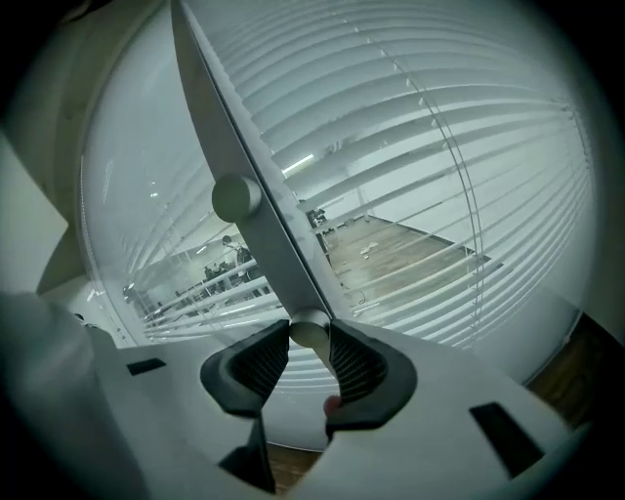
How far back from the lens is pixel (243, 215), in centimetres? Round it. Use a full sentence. Relative to the camera, pixel (243, 215) sits at a depth of 9 centimetres.
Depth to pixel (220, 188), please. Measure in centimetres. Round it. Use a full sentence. Along the camera's viewing axis, pixel (220, 188) is 8 centimetres out.
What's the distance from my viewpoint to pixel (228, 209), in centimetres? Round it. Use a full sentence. Pixel (228, 209) sits 9 centimetres from the camera.
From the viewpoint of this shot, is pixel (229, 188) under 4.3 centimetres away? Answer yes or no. No
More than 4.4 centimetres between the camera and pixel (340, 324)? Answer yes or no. Yes
